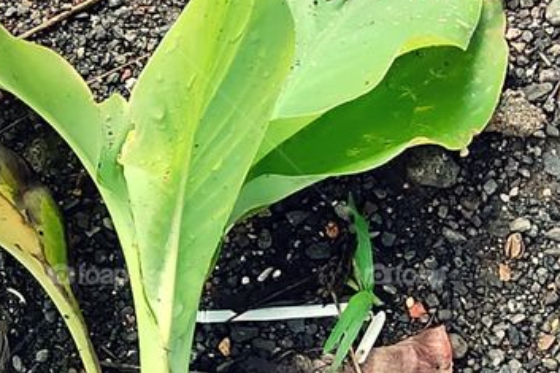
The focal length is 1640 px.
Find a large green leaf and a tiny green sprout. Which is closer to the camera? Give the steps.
Large green leaf: pixel (203, 119), depth: about 64.6 cm
Tiny green sprout: pixel (357, 288), depth: about 79.0 cm
Depths: 64.6 < 79.0
Closer: large green leaf
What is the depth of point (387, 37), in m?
0.72
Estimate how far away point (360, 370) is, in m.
0.79
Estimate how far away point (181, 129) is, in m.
0.65
